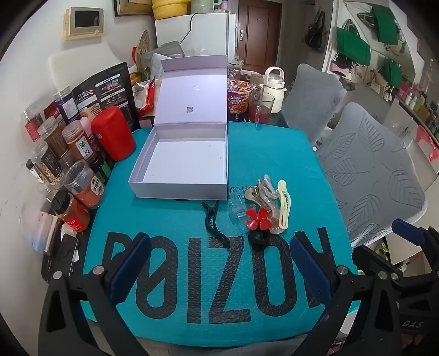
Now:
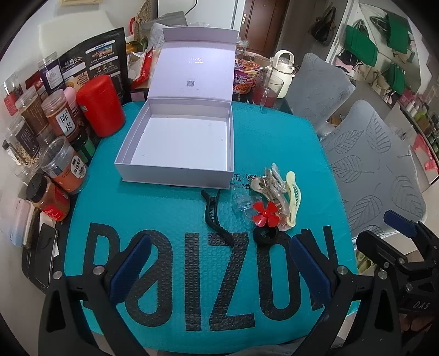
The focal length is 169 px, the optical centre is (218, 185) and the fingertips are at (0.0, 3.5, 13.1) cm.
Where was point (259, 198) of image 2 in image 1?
[253, 206]
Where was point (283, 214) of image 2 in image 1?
[274, 218]
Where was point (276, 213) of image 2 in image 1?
[268, 218]
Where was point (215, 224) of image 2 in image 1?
[214, 229]
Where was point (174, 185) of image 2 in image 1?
[179, 199]
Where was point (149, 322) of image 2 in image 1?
[155, 315]
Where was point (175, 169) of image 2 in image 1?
[179, 184]
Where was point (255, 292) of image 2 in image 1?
[251, 289]
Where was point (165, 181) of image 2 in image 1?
[171, 196]
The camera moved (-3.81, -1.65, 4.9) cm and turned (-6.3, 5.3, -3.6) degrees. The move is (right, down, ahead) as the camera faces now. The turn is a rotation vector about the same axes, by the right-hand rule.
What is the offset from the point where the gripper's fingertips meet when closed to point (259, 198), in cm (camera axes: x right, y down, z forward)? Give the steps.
In image 1: (253, 206)
Lens distortion: small
Corrected for the turn = (253, 206) rotated by (6.3, -5.3, 3.6) degrees = (236, 189)
Shift in x = 236 − 259 = -23 px
Pixels from centre = 236 − 218 = 18 px
Depth = (focal length × move right − pixels from centre × move ahead) / shift = (169 × (-3.81) − 18 × 4.9) / (-23) = (-643.89 − 88.2) / (-23) = -732.09 / (-23) = 31.8 cm
Right of the camera ≈ 7.9 cm
Down from the camera ≈ 2.5 cm
From the fingertips = (right, down, depth) − fingertips = (7.9, 2.5, 31.8) − (0.0, 3.5, 13.1) = (7.9, -1.0, 18.7) cm
Between the fingers? no
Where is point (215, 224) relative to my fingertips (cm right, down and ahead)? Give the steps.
In image 1: (214, 229)
Lens distortion: small
Corrected for the turn = (214, 229) rotated by (6.3, -5.3, 3.6) degrees = (196, 209)
Shift in x = 196 − 215 = -19 px
Pixels from centre = 196 − 218 = -22 px
Depth = (focal length × move right − pixels from centre × move ahead) / shift = (169 × (-3.81) − (-22) × 4.9) / (-19) = (-643.89 − (-107.8)) / (-19) = -536.09 / (-19) = 28.2 cm
Right of the camera = (x − centre x) × depth / focal length = (215 − 218) × 28.2 / 169 = -0.5 cm
Down from the camera = (y − centre y) × depth / focal length = (224 − 185) × 28.2 / 169 = 6.5 cm
From the fingertips = (right, down, depth) − fingertips = (-0.5, 6.5, 28.2) − (0.0, 3.5, 13.1) = (-0.5, 3.0, 15.1) cm
Between the fingers? no
